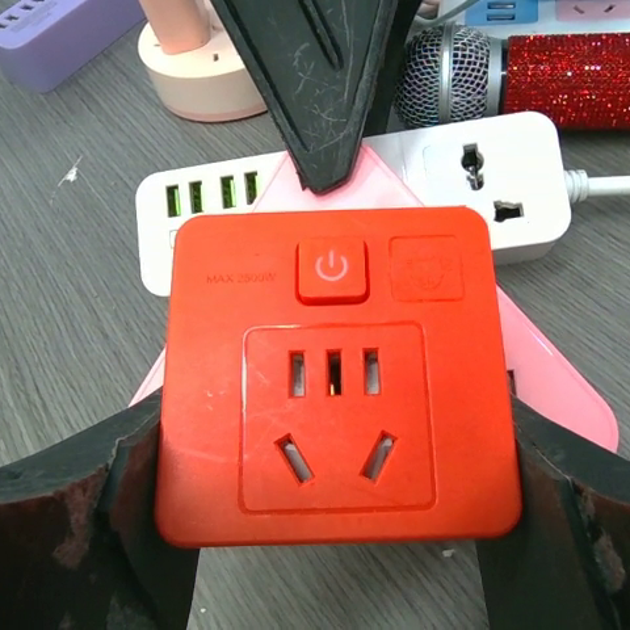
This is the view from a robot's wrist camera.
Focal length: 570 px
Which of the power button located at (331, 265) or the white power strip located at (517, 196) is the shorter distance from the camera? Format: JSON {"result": "power button"}
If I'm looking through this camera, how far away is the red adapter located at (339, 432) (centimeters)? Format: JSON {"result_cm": 9.7}
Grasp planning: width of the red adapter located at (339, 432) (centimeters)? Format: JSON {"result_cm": 6.1}
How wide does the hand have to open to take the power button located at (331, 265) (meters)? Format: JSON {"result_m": 0.013}
